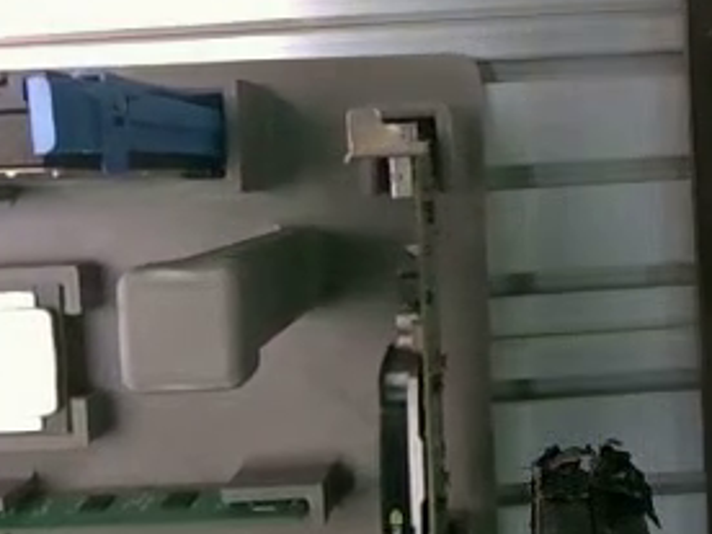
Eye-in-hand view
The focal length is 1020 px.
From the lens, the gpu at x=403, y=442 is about 31 cm away.
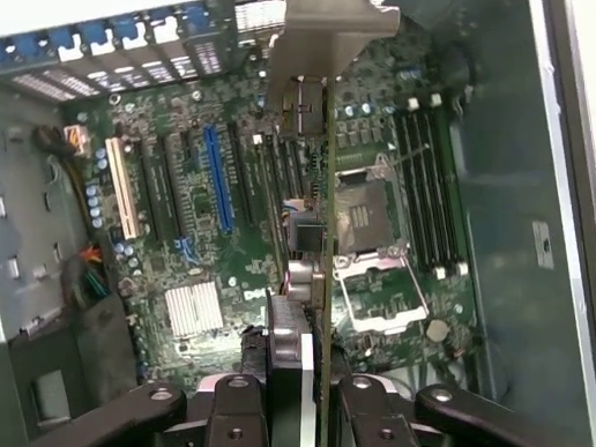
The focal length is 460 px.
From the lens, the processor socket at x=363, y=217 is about 40 cm away.
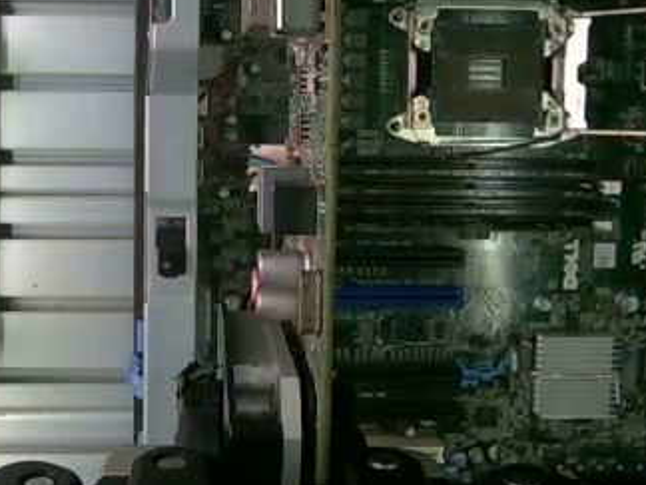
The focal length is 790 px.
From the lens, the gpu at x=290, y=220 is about 14 cm away.
